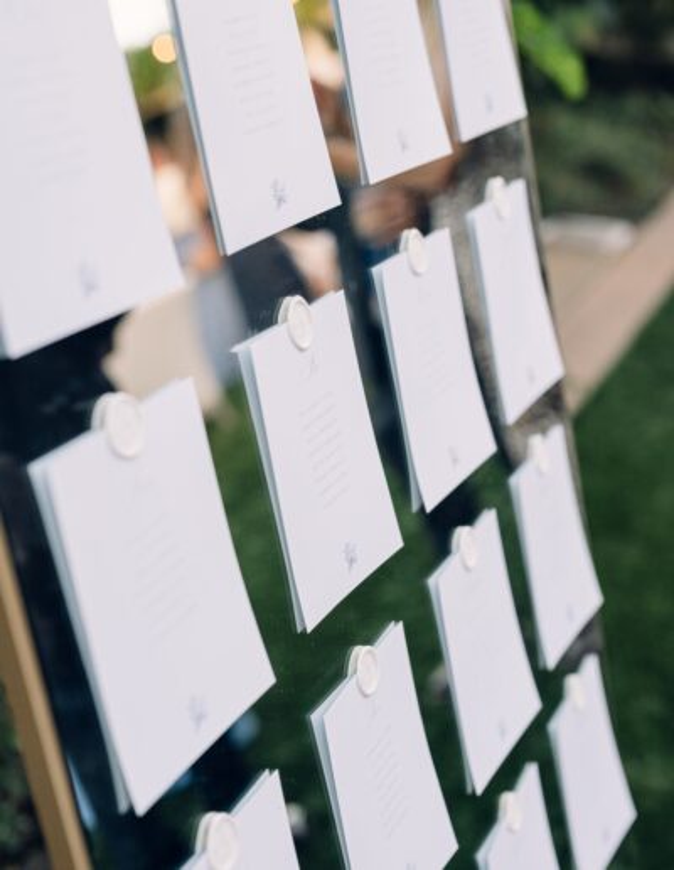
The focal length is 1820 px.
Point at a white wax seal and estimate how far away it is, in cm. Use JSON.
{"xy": [120, 424], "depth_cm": 74.3}
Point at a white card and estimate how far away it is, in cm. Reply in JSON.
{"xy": [152, 590], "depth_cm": 75.4}
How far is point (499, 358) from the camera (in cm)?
104.7
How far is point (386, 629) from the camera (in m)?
0.936
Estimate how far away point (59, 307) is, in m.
0.715
